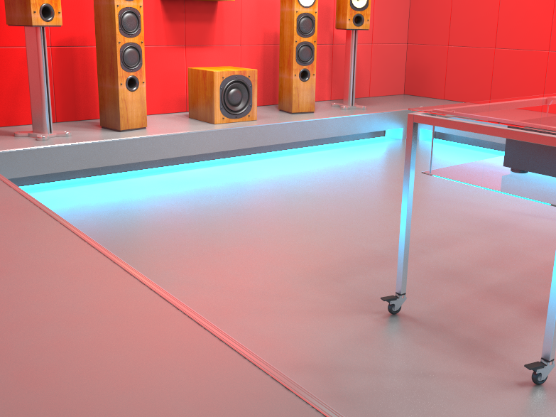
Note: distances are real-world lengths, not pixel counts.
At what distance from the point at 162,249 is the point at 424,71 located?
4.16 meters

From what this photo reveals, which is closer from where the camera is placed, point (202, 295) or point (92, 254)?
point (92, 254)

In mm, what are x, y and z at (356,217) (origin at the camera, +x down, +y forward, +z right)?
(46, 3147, 394)

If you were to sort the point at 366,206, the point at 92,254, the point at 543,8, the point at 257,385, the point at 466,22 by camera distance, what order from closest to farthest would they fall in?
the point at 257,385, the point at 92,254, the point at 366,206, the point at 543,8, the point at 466,22

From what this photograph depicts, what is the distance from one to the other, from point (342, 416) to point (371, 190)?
2.59m

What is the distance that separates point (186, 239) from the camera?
281cm

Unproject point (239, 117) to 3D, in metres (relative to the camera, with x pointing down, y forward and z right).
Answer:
(-0.64, 4.40, -0.27)

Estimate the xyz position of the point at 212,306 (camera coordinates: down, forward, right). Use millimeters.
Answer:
(332, 2158, -222)

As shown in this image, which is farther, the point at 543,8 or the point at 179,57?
the point at 543,8

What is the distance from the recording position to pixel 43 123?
370 centimetres

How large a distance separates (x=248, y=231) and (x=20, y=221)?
104 centimetres

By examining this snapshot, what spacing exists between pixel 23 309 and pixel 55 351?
25cm

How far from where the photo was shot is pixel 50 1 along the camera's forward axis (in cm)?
352

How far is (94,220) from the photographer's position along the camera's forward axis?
3.04 metres

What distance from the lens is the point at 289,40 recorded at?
472cm

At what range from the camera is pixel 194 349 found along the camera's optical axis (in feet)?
4.54

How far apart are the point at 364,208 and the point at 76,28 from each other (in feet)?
7.64

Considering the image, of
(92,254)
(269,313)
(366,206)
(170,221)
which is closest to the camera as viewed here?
(92,254)

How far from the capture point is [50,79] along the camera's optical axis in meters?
4.15

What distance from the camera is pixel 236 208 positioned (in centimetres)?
327

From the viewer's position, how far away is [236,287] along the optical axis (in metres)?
2.32

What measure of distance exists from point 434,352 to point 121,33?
2.80m

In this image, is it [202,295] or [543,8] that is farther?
[543,8]
